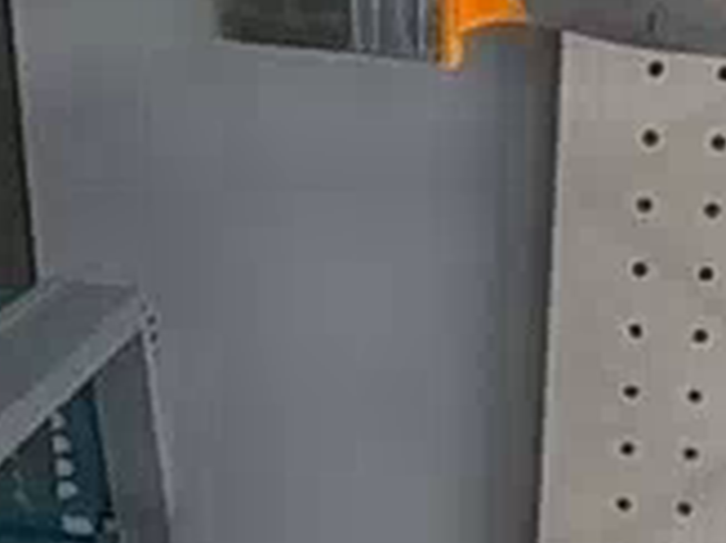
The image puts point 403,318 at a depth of 19 inches.
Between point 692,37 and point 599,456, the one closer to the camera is point 692,37.
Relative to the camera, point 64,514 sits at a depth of 14 inches.
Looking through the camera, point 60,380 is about 11 inches away.
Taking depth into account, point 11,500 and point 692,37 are 11 inches apart.
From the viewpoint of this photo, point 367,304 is 19 inches away.
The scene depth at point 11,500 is 14 inches.
